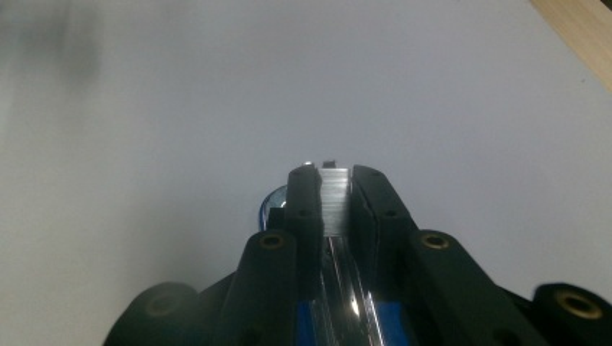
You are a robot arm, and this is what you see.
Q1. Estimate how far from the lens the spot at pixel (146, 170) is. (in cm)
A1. Approximately 17.5cm.

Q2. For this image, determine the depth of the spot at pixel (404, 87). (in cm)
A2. About 20.8cm from the camera.

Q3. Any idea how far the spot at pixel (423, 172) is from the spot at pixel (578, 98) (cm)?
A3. About 12.5cm apart.

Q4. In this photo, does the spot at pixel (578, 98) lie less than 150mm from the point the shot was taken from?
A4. No

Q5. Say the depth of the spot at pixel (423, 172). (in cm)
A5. I'd estimate 17.6cm.

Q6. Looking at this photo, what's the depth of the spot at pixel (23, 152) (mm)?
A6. The camera is 181mm from the spot at pixel (23, 152).

